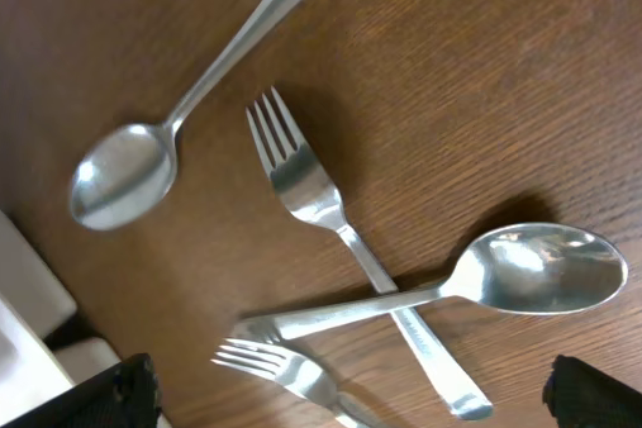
(1) quick one: does the silver utensil seen at 307,190 move right or left to get to the spoon seen at 123,177?
Solution: Left.
(2) Moving the gripper 0.041 m ahead, are its fingertips left short of the silver utensil seen at 307,190? (Y/N)
Solution: Y.
